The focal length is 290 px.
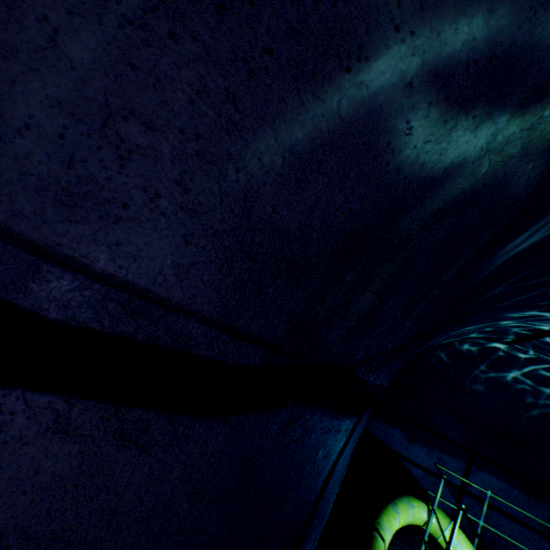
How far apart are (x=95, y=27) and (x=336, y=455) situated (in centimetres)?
170

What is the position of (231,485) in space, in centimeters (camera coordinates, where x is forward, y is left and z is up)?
(75, 11, -53)

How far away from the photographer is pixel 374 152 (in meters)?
0.57

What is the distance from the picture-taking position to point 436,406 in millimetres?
7026

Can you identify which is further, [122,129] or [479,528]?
[479,528]

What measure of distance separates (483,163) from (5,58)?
92 centimetres

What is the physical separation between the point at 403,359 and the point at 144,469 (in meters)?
1.60

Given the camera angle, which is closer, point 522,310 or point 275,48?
point 275,48

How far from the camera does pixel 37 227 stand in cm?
47

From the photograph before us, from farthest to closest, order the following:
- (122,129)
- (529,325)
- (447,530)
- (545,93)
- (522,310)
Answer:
(447,530) > (529,325) > (522,310) > (545,93) > (122,129)

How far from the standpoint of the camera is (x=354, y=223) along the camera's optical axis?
0.63 m

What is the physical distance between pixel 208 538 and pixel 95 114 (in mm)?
958

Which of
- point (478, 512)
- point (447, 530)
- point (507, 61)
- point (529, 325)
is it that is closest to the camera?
point (507, 61)

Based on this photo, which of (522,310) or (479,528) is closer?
(522,310)

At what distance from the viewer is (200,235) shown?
21.2 inches

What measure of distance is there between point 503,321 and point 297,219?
4743 millimetres

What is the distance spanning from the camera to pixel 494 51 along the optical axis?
1.71ft

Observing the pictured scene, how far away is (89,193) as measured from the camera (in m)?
0.47

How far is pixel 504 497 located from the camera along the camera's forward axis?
246 inches

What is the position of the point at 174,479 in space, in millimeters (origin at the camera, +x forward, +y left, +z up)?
(633, 213, -434)

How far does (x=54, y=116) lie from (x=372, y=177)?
555mm

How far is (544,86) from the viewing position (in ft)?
1.97

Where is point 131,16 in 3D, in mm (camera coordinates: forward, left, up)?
(411, 206, 372)
